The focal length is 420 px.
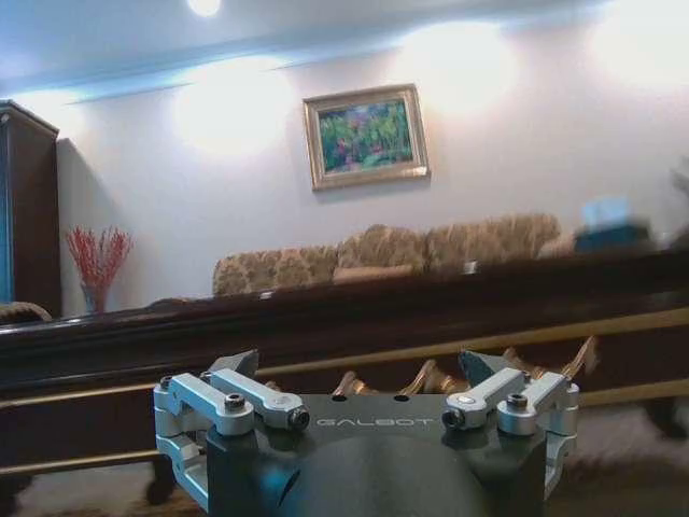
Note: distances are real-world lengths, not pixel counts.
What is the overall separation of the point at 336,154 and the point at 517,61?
55.30 inches

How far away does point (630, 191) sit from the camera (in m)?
2.682

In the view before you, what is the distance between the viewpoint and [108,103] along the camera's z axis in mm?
3050

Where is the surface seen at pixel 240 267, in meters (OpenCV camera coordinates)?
(-0.585, 0.036, 2.504)

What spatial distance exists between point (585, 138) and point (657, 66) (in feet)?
2.347

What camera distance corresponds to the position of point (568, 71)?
284.3 cm

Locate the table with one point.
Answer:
(324, 312)

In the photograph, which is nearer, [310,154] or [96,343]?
[96,343]

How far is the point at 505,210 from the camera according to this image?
2.729 metres

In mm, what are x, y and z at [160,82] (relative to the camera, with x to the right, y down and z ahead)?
(-1293, -1301, 3035)

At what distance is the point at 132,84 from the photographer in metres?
3.046

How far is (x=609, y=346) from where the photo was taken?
22.02 inches

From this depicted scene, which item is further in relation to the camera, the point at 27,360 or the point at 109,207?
the point at 109,207

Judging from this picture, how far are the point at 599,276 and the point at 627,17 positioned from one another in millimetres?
3310

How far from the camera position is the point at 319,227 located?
2.808m

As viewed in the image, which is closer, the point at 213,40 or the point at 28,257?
the point at 28,257

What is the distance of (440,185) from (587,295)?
7.616 feet

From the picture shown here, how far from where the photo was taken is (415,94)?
2875mm
